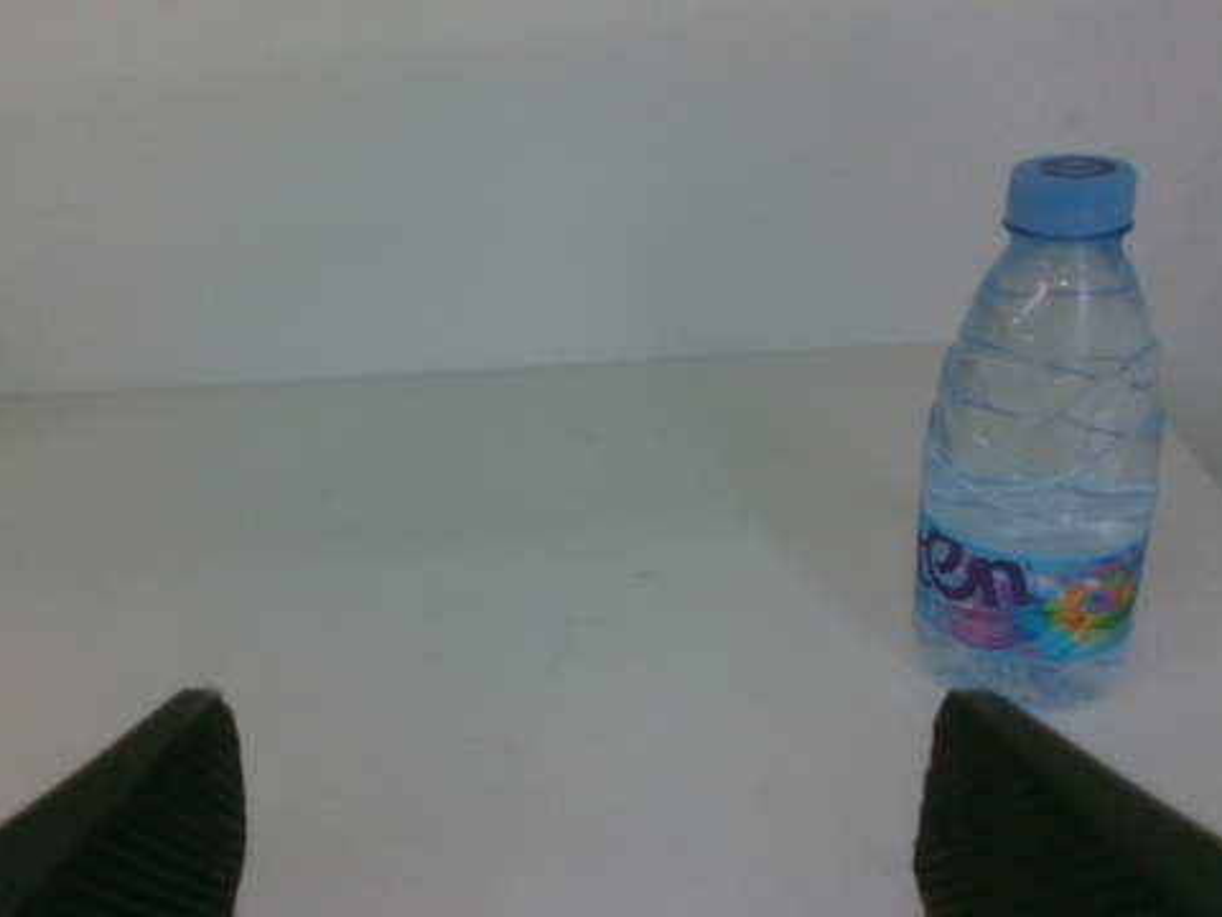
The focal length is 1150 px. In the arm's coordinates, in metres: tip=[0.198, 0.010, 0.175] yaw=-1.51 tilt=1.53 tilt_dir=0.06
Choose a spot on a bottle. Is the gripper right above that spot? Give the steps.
Bottle: at (1047, 408)
Spot straight below the gripper: below the image
Error right in the image ≈ 0.130 m
Error up in the image ≈ 0.198 m
Image right, in the arm's axes = (cos(yaw), sin(yaw)) = (cos(-1.51), sin(-1.51)) = (0.061, -0.998)
Image up, in the arm's axes = (-sin(yaw), cos(yaw)) = (0.998, 0.061)
Move = error right * image right + error up * image up = 0.130 * (0.061, -0.998) + 0.198 * (0.998, 0.061) = (0.206, -0.118) m
New position = tip + move = (0.198, 0.010) + (0.206, -0.118) = (0.404, -0.108) m
Distance to move = sqrt(0.206^2 + (-0.118)^2) = 0.237 m
Lined up (within 0.02 m)? 0.237 >= 0.02, so no
